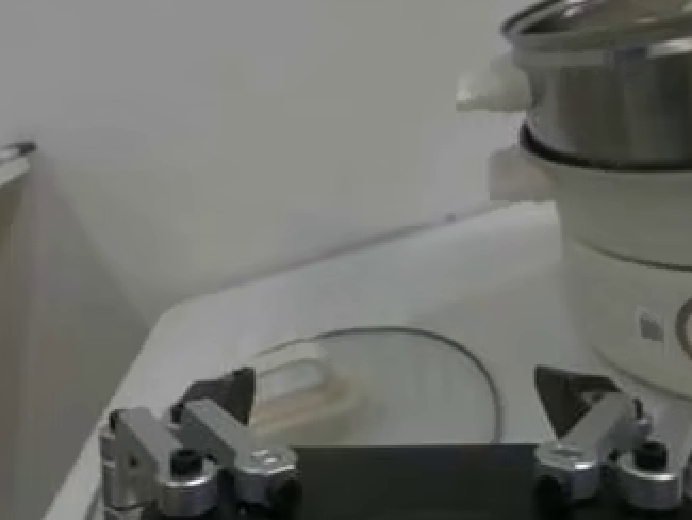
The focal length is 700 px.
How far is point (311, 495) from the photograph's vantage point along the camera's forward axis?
6.35 inches

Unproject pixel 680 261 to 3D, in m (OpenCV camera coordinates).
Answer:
(0.168, 0.000, 0.350)

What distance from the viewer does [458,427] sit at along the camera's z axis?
0.442 m

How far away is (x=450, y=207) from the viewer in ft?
2.536

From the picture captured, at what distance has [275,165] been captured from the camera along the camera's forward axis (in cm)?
75.5

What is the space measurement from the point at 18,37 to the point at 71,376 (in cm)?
39.1

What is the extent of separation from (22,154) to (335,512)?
2.249 ft

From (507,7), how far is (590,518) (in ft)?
2.095

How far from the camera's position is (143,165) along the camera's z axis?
2.476 feet

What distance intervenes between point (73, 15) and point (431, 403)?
527mm

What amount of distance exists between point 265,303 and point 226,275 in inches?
3.78

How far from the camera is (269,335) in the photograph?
2.140 ft

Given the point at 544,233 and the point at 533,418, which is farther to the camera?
the point at 544,233

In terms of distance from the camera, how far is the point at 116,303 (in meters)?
0.814

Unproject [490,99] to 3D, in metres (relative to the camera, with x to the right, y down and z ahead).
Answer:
(0.085, -0.095, 0.408)

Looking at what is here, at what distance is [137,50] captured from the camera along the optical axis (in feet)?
2.332

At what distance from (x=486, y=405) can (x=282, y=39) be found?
43.5cm

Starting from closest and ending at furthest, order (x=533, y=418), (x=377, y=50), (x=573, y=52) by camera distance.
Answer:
1. (x=573, y=52)
2. (x=533, y=418)
3. (x=377, y=50)

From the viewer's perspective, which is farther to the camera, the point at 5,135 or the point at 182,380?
the point at 5,135

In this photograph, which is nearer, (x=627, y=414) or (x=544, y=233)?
(x=627, y=414)

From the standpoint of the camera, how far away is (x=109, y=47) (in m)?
0.710

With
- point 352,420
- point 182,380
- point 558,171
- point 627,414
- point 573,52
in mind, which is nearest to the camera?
point 627,414

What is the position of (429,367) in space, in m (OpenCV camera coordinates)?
(0.060, 0.077, 0.516)
